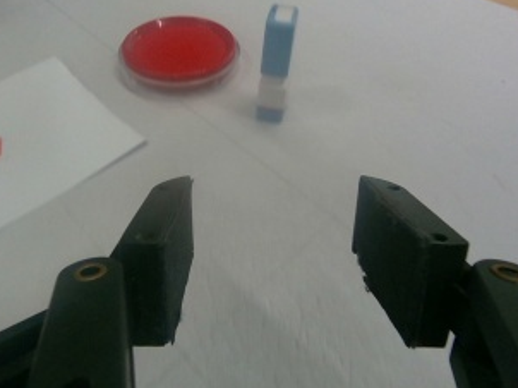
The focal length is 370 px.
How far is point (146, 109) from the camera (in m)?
0.229
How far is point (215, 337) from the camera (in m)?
0.145
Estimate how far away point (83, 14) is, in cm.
30.0
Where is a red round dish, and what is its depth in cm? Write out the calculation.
Pixel: (179, 50)
Edges: (120, 50), (237, 50)
Apparent size = 237 - 120 = 117 px
Actual size: about 7.6 cm
Distance from the camera = focal length * actual size / apparent size = 370 * 7.6 / 117 = 24.0 cm
